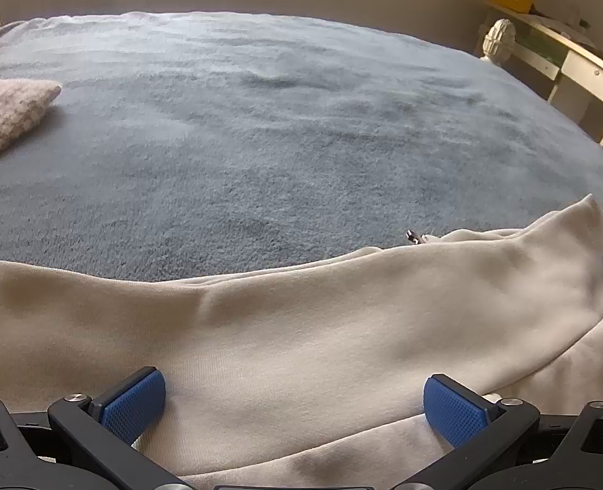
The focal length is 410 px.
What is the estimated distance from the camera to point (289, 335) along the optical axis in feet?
0.549

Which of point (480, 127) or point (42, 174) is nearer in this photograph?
point (42, 174)

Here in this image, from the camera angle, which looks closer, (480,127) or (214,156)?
(214,156)

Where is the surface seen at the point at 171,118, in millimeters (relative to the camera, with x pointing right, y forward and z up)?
(-112, 333, 112)

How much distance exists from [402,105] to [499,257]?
11.58 inches

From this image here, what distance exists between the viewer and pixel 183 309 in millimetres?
163

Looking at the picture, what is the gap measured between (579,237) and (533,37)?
4.716 feet

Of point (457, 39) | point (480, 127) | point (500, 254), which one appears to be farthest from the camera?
point (457, 39)

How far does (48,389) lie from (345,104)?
392 millimetres

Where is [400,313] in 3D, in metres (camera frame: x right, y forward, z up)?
(0.046, 0.182, -0.031)

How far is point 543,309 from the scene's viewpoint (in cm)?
21.0

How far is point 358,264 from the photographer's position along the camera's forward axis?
0.644 ft

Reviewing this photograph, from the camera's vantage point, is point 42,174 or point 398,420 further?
point 42,174

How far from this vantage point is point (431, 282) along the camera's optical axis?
19.6 cm

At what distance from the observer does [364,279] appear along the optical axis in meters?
0.192

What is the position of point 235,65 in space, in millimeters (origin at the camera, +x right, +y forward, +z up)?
(-78, 462, 221)

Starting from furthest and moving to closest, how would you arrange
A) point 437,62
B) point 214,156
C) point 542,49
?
point 542,49 → point 437,62 → point 214,156

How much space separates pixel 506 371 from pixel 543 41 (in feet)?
5.141

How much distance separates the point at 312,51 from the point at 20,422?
1.957 ft

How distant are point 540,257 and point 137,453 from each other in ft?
0.882

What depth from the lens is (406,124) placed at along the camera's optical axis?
42.4 centimetres

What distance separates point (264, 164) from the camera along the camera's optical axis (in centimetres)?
30.4

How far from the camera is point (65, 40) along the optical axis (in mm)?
486
